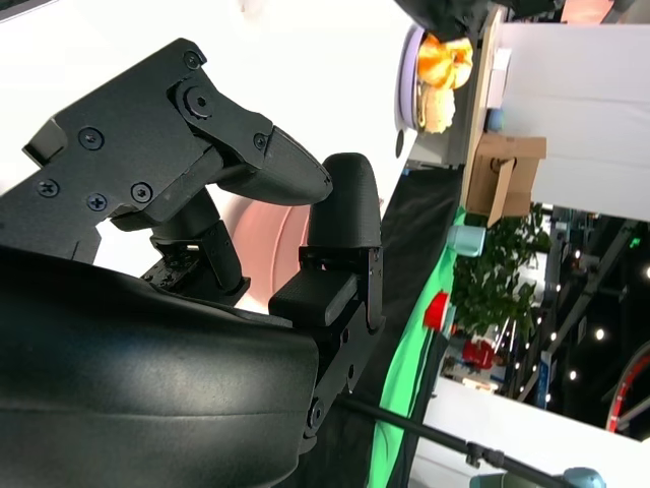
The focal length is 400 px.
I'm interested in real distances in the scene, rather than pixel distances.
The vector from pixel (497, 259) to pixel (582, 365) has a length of 2.43 m.
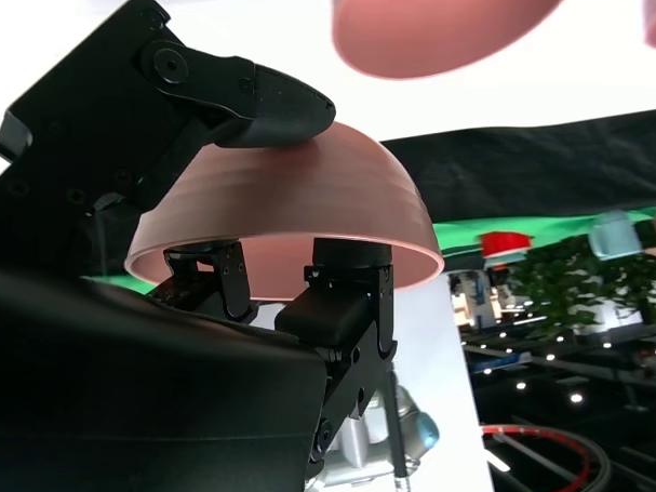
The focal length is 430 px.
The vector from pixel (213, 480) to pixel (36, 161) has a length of 0.06 m.
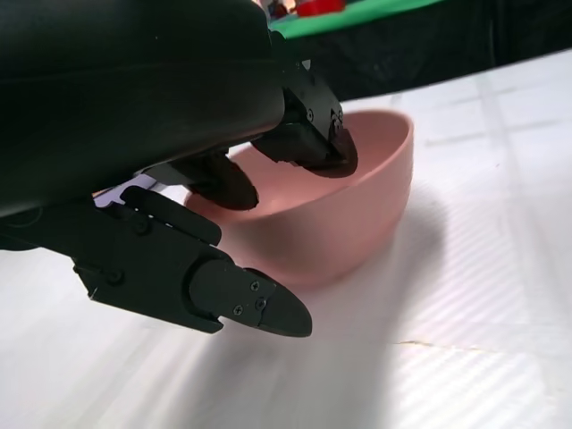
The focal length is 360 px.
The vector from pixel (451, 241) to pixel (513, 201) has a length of 0.04 m.
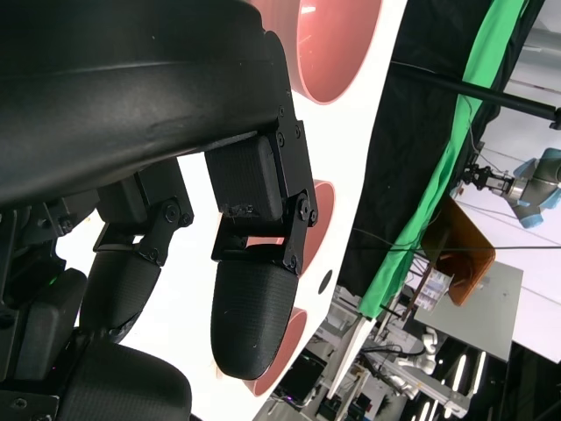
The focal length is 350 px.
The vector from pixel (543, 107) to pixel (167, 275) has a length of 0.74 m.
